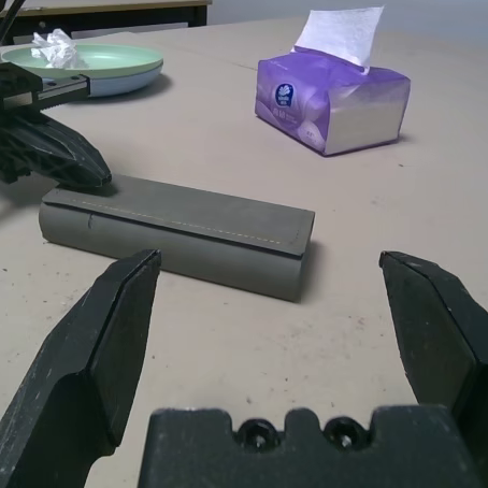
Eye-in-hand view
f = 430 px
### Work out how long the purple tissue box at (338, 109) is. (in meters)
0.144 meters.

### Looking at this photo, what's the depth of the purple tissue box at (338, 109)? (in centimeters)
36.4 centimeters.

